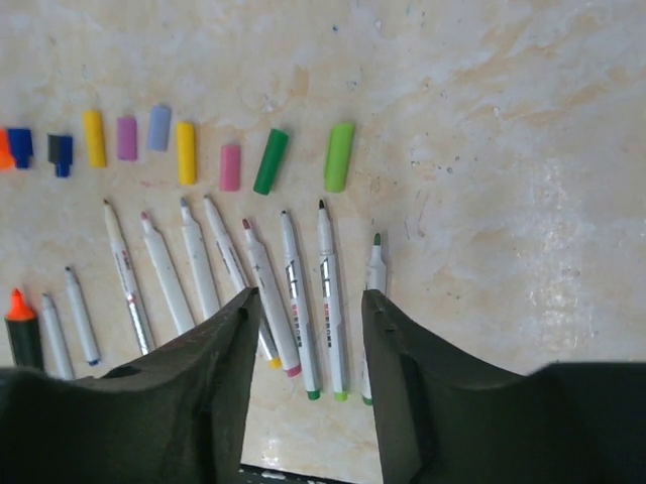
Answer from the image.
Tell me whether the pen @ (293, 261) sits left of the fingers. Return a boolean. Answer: true
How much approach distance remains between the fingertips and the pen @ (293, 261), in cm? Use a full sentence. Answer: Along the tool axis, the pen @ (293, 261) sits beyond the tool tip by 7.8 centimeters.
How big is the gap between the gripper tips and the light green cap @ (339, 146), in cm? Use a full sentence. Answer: Distance from the claw tips to the light green cap @ (339, 146) is estimated at 11.9 centimeters.
